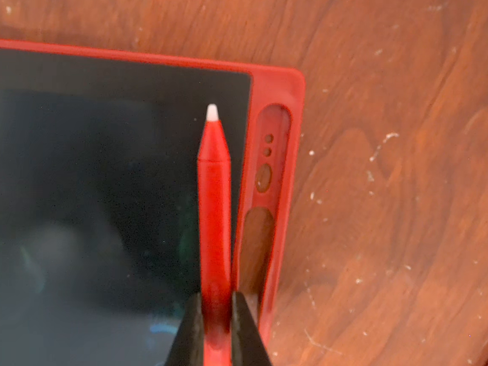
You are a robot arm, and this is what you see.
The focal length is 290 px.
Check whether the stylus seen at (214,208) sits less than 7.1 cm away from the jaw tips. Yes
